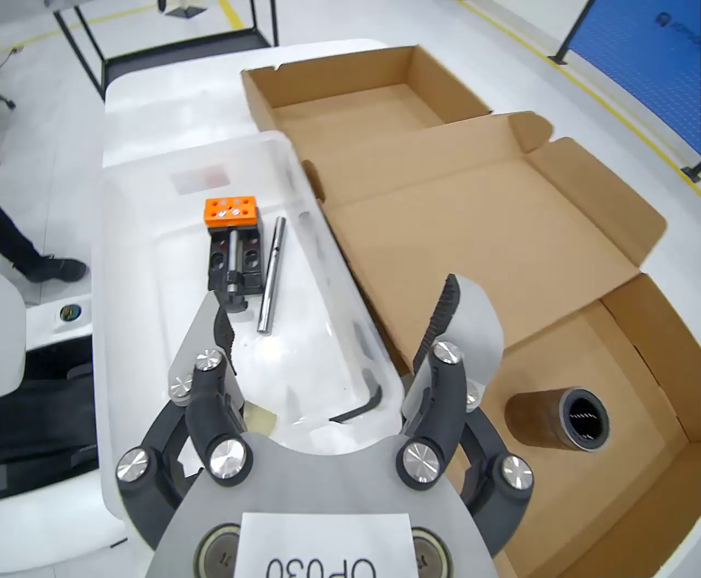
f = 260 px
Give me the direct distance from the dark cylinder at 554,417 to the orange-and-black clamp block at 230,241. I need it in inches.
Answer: Measured point to point, the dark cylinder at 554,417 and the orange-and-black clamp block at 230,241 are 14 in apart.
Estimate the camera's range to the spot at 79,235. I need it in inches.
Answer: The spot at 79,235 has a depth from the camera of 42 in.
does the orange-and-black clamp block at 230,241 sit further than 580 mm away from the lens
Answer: No
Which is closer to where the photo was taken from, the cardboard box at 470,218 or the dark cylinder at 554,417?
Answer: Comparing how far the cardboard box at 470,218 and the dark cylinder at 554,417 are from the camera, the nearer is the dark cylinder.
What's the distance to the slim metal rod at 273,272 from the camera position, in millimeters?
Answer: In this image, the depth of the slim metal rod at 273,272 is roughly 306 mm.
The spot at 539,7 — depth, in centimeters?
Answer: The spot at 539,7 is at a depth of 194 cm.
